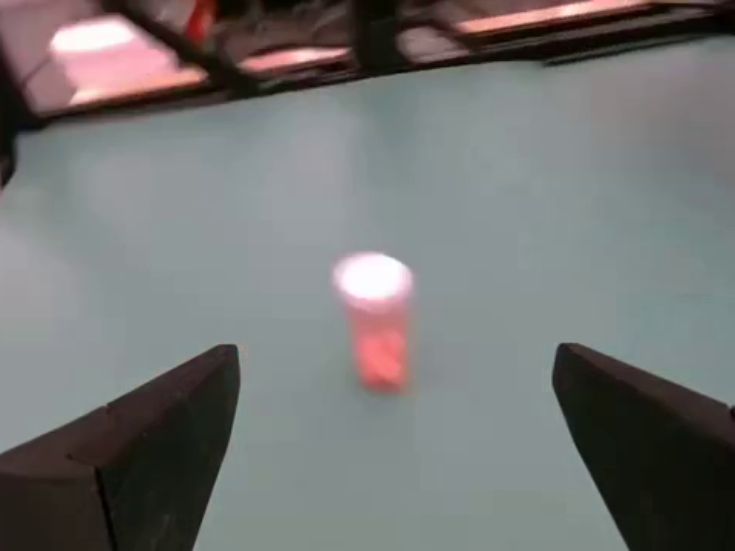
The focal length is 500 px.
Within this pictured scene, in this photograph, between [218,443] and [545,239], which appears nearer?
[218,443]

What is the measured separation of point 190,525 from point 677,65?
559 mm

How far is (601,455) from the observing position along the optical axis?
3.56 inches

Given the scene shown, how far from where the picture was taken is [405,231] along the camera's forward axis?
1.007 ft

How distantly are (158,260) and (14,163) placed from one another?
0.773 feet

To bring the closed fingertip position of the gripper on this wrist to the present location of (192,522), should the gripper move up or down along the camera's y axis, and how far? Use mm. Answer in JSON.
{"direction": "down", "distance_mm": 23}

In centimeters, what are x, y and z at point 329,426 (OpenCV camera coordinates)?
(-1.6, 6.4, 20.9)

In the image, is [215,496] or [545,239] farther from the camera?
[545,239]

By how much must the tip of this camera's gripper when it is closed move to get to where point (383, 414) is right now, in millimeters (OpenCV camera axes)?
(0, 41, 103)

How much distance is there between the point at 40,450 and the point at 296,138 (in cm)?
38.3

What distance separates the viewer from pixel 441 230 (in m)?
0.306

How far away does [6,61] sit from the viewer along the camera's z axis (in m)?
0.426

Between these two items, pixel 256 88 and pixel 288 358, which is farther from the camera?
pixel 256 88

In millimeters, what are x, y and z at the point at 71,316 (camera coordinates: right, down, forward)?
(-168, 23, 271)

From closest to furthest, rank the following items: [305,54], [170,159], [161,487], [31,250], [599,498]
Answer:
[161,487] < [599,498] < [31,250] < [170,159] < [305,54]

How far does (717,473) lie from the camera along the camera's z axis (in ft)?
0.217

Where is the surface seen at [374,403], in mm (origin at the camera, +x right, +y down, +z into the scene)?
(3, 56, 216)

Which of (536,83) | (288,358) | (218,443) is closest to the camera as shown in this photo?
(218,443)

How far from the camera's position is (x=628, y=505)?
0.084 m

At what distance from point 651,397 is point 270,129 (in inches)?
15.98

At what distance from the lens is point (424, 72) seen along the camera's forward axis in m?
0.507

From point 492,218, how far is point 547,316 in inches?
3.39

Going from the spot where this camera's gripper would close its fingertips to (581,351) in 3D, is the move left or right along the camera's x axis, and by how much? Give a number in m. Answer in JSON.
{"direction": "right", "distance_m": 0.036}

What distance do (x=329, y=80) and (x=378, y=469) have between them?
1.350 feet

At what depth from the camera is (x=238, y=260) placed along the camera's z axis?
0.977ft

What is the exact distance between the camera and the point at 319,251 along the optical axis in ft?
0.980

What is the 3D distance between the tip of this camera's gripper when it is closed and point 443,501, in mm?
100
